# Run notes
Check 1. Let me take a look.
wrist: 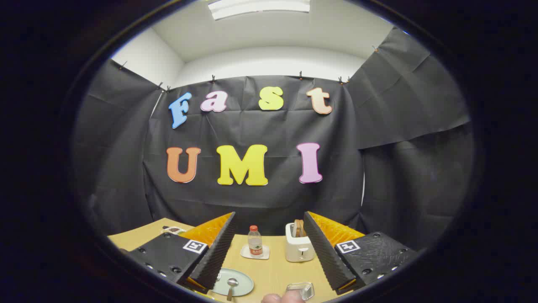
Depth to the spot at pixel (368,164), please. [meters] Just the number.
0.777
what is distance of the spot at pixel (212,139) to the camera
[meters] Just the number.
0.899
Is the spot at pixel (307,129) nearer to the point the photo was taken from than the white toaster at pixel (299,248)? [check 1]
No.
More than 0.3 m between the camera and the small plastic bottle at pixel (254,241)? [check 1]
Yes.
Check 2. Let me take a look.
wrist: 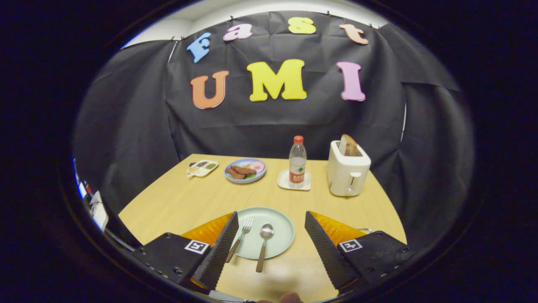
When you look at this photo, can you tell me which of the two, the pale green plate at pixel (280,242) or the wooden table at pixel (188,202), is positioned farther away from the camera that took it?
wooden table
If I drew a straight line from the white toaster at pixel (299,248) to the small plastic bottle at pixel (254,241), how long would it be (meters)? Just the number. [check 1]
0.178
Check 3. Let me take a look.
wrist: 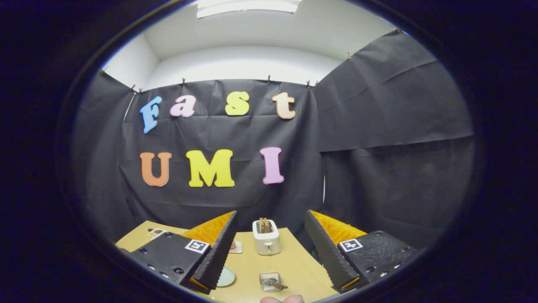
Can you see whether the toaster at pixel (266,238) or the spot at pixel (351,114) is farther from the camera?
spot at pixel (351,114)
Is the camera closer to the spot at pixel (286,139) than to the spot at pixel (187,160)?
No.
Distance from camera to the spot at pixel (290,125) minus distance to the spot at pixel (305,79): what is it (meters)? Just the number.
-0.167
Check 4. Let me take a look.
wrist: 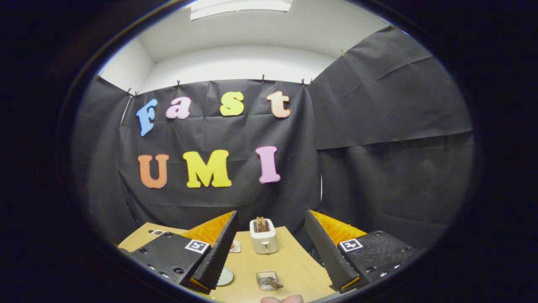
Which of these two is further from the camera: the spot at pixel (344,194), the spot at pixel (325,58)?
spot at pixel (325,58)
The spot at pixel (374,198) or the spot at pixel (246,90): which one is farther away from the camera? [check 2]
spot at pixel (246,90)
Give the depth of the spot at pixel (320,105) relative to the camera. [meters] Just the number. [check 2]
0.694
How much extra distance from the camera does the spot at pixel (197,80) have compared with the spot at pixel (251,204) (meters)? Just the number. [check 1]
0.345
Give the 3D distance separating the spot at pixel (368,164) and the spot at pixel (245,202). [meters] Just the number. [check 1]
0.892
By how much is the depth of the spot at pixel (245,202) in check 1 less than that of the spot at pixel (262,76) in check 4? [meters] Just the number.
0.342
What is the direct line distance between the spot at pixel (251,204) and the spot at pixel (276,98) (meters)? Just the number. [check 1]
0.911
